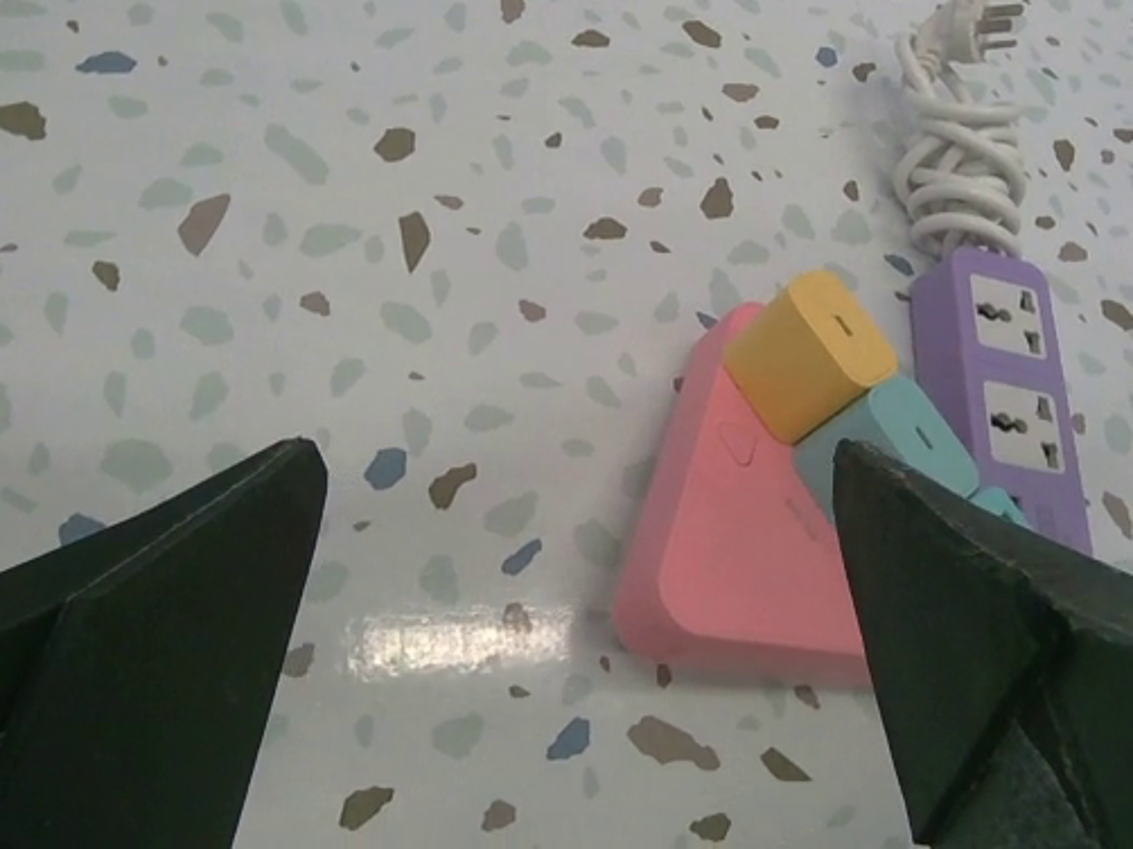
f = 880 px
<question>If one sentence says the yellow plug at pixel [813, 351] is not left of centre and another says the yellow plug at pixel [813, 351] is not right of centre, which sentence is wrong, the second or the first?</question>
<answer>the second</answer>
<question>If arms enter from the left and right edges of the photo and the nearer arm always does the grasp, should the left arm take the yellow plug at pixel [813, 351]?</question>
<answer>no</answer>
